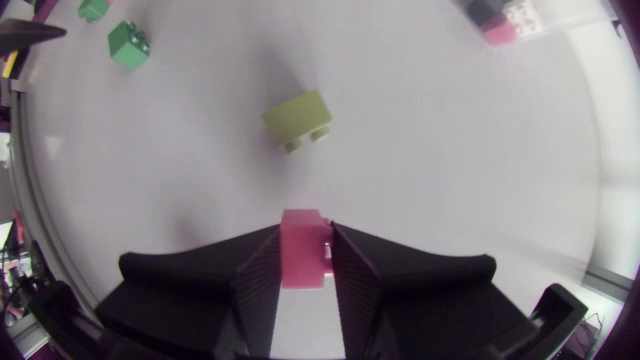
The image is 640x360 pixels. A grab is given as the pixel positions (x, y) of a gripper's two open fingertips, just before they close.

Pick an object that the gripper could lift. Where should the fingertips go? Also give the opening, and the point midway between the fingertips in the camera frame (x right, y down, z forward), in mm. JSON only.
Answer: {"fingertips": [[280, 95], [318, 160]], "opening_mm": 46, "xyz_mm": [-7, -24, 133]}

